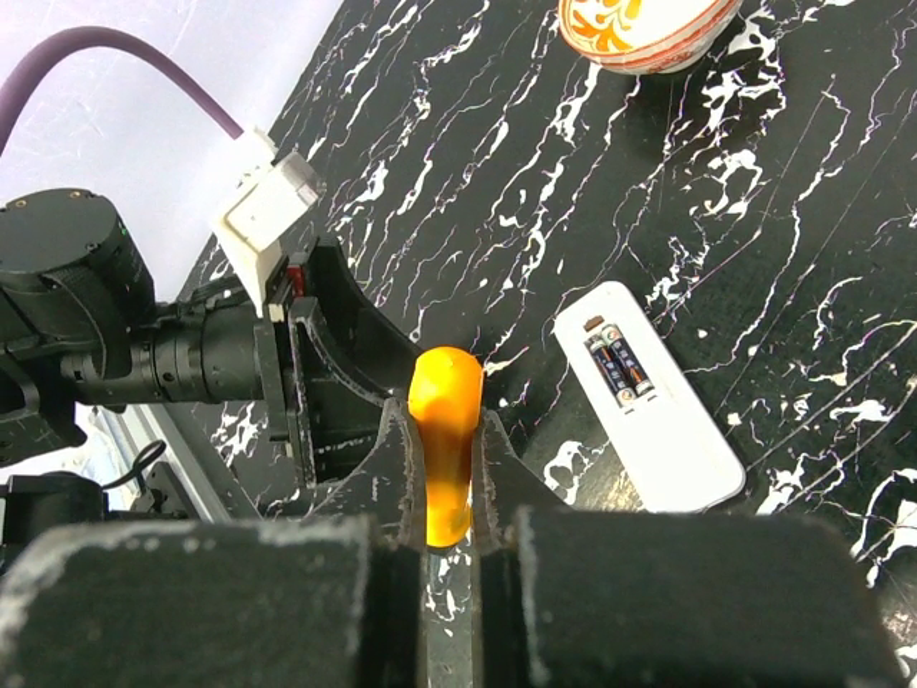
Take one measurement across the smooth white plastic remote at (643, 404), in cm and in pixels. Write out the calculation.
Physical size ≈ 4.9 cm
Edge pixels: (604, 430), (685, 378)
Size in the image = sqrt((685 - 604)^2 + (430 - 378)^2) = 96 px
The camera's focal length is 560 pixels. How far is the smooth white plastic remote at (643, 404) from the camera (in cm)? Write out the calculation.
Distance = focal length * physical size / size in the image = 560 * 4.9 / 96 = 28.6 cm
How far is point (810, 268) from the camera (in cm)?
27.7
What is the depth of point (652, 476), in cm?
27.6
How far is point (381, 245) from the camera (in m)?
0.475
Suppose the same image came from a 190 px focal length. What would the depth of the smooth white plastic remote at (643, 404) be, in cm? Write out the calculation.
Distance = focal length * physical size / size in the image = 190 * 4.9 / 96 = 9.7 cm
